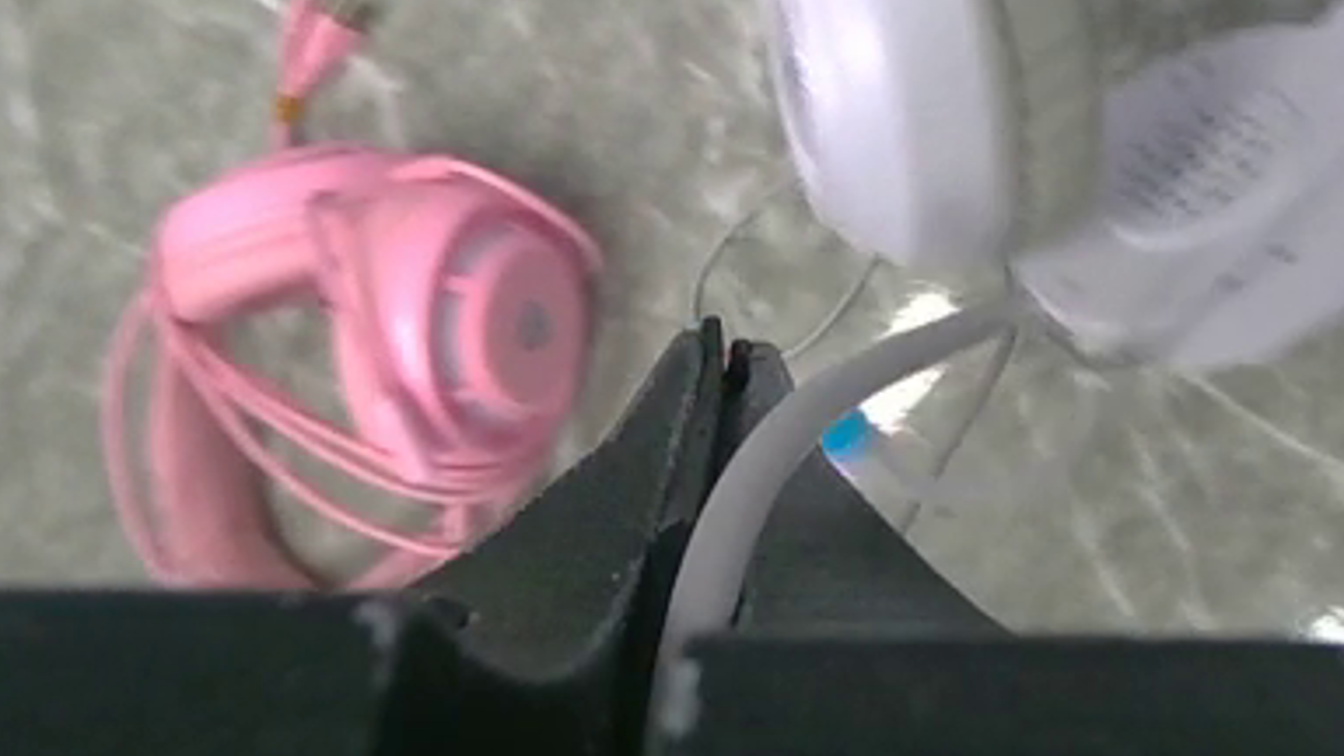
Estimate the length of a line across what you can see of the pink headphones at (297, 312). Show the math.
Physical size ~ 15.7 cm
Edge pixels: (158, 227), (543, 463)
Size in pixels = sqrt((543 - 158)**2 + (463 - 227)**2) = 452 px
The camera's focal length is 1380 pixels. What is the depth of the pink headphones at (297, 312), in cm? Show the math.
Distance from the camera = focal length * physical size / size in pixels = 1380 * 15.7 / 452 = 47.9 cm
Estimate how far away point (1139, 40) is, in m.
0.486
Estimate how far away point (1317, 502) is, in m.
0.458
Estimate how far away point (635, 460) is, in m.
0.105
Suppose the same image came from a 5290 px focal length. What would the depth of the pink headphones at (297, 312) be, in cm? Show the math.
Distance from the camera = focal length * physical size / size in pixels = 5290 * 15.7 / 452 = 183.7 cm
